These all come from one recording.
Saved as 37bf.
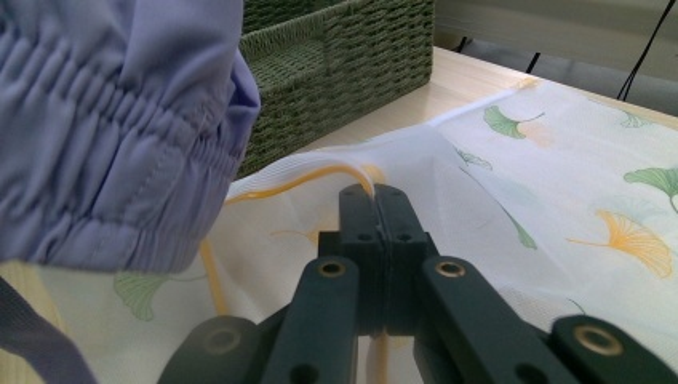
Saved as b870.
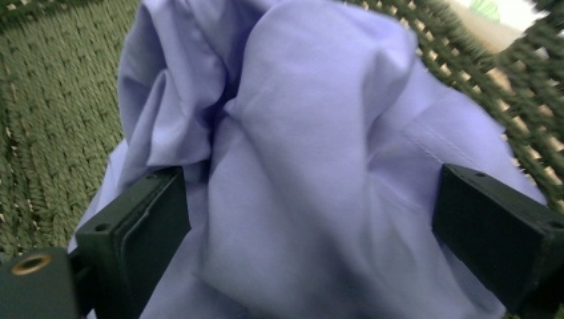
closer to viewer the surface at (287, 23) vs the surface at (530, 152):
the surface at (287, 23)
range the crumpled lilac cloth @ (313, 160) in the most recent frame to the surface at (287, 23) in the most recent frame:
3 centimeters
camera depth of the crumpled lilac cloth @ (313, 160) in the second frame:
7 centimeters
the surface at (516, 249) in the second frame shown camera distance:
6 centimeters
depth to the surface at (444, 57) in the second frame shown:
16 centimeters
